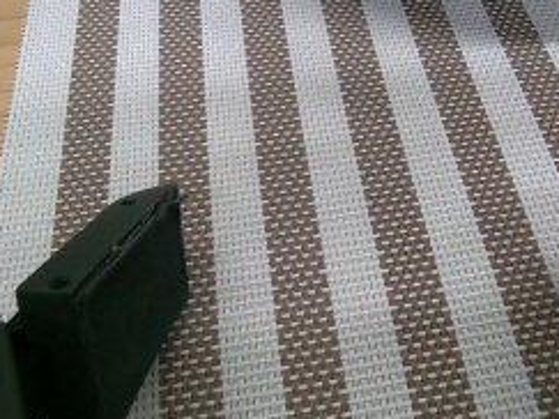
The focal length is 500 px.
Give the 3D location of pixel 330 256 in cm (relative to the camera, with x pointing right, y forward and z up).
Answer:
(1.1, 10.5, -1.0)

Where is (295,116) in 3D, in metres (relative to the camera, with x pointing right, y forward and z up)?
(0.004, 0.122, 0.023)

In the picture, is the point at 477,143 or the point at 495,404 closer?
the point at 495,404

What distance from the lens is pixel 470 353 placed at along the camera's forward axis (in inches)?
3.66

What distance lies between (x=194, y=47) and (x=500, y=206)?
0.09m

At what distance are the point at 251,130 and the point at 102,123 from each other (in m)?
0.04

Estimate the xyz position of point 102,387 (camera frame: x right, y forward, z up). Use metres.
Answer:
(-0.022, 0.068, -0.023)

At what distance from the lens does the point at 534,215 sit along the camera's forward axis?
104 millimetres

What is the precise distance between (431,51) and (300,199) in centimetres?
5.5

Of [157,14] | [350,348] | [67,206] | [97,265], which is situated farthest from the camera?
[157,14]

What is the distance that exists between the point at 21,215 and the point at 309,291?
6.6 cm

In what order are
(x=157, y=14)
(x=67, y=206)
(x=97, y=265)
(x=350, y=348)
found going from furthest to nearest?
(x=157, y=14) > (x=67, y=206) > (x=350, y=348) > (x=97, y=265)

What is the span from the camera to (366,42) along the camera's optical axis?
0.13m

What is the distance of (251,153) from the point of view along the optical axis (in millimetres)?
118

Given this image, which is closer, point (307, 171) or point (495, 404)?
point (495, 404)

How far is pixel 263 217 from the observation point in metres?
0.11

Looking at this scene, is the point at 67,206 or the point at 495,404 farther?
the point at 67,206

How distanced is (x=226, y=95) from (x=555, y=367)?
0.10 m

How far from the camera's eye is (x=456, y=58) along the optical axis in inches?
4.94

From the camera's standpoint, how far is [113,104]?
0.13 meters

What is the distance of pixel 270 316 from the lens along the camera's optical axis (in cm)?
10.0

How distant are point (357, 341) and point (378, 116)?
54 millimetres

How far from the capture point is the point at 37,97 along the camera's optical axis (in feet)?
0.43
